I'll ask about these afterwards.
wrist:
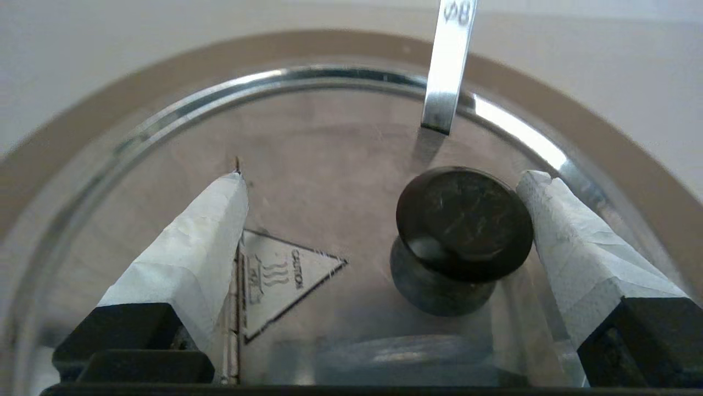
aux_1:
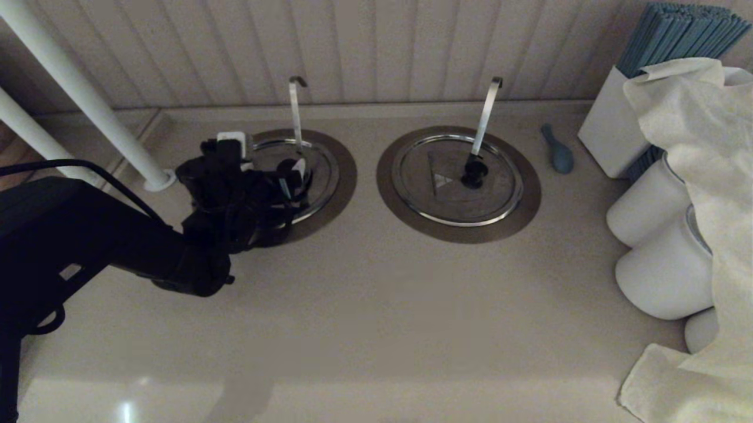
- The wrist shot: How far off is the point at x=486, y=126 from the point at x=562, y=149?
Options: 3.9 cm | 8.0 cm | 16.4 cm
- 3.9 cm
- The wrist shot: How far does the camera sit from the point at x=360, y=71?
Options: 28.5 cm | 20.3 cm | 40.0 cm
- 20.3 cm
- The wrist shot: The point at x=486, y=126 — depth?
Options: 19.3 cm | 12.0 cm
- 19.3 cm
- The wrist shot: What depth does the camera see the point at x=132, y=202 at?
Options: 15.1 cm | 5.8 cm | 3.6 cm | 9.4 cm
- 15.1 cm
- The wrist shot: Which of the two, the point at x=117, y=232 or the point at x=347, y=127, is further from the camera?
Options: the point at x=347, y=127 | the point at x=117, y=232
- the point at x=347, y=127
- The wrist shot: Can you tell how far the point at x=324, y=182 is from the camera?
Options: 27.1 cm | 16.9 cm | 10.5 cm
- 16.9 cm
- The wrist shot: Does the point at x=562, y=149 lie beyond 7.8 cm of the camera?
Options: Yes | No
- Yes
